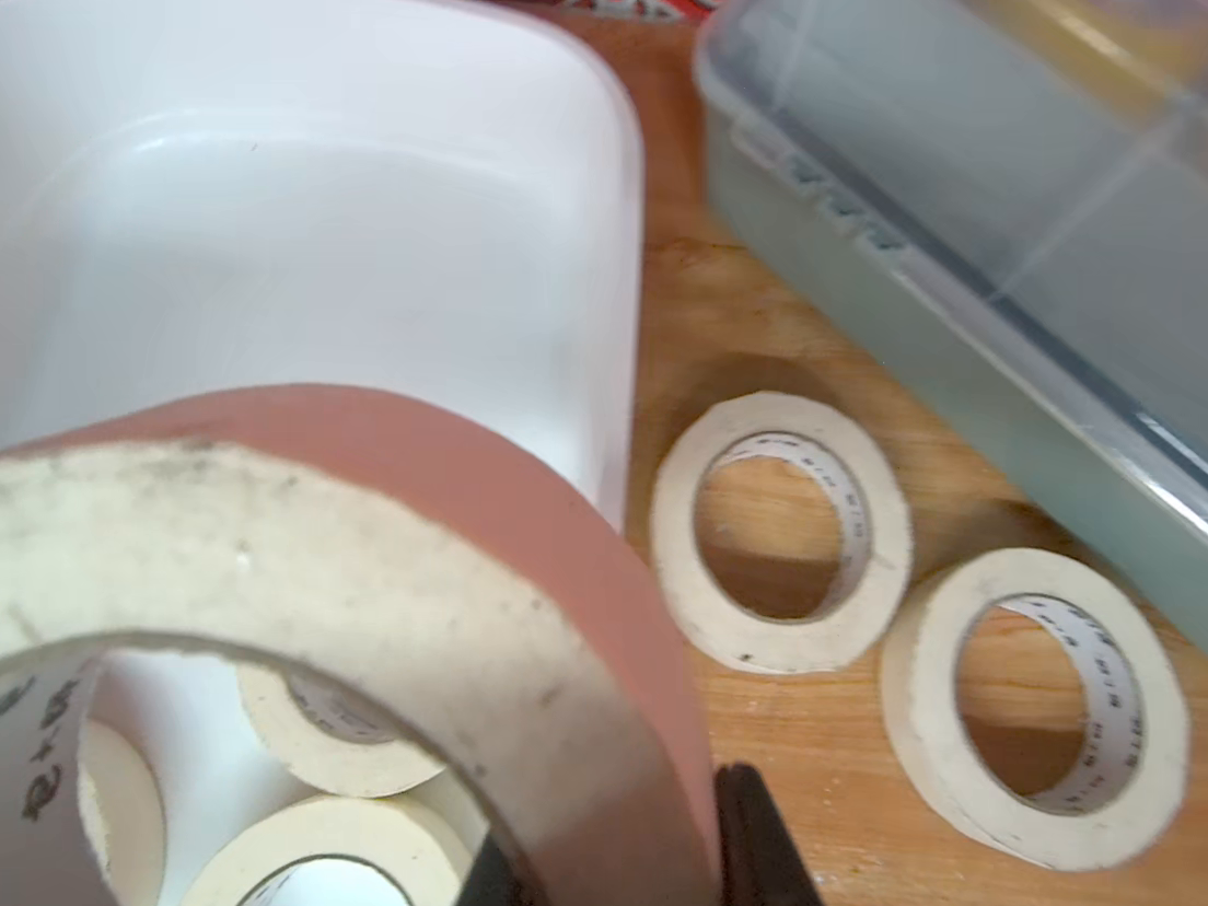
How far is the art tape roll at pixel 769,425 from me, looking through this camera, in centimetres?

34.2 cm

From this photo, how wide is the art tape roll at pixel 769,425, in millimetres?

117 mm

